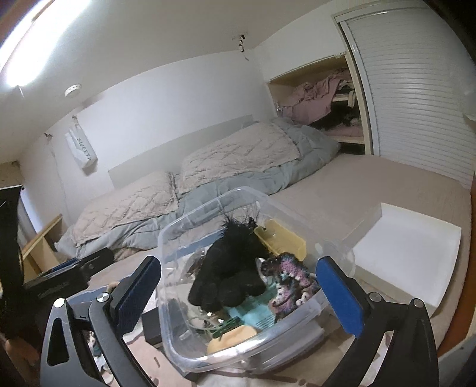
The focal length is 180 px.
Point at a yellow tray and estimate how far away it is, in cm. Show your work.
Location: (280, 241)
Opposite edges: (273, 253), (288, 230)
Span in pixels = √((288 - 273)² + (253 - 230)²) = 27 px
Actual span ≈ 5.1 cm
Distance from the camera = focal length · actual span / span in pixels = 180 · 5.1 / 27 = 34.0 cm
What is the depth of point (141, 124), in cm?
103.3
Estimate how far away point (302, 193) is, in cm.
79.7
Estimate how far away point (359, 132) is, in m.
0.885
